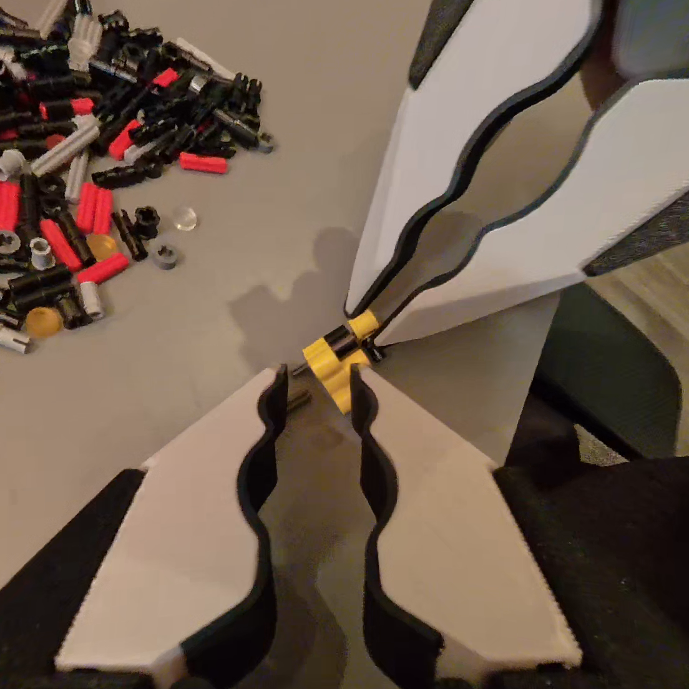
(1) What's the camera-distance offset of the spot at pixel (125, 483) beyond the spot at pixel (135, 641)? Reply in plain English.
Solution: Close to 1.1 in.
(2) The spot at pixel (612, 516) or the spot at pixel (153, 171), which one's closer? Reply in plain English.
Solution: The spot at pixel (153, 171), I think.
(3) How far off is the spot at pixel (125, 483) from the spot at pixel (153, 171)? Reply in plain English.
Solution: Just about 4.8 in.
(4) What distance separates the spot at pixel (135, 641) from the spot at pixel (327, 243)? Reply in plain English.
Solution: Approximately 6.3 in.
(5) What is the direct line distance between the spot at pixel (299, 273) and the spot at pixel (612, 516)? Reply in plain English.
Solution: They're about 6.4 in apart.
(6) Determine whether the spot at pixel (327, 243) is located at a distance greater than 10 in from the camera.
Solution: no
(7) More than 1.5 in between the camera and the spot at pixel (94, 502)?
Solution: yes
